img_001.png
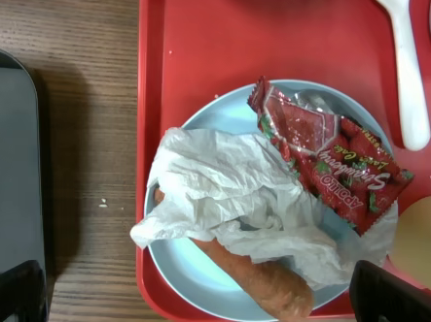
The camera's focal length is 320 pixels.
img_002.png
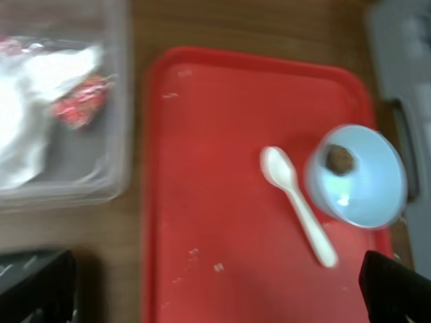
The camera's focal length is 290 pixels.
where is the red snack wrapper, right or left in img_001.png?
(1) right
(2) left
1

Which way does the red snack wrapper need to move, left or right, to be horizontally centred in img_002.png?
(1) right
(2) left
1

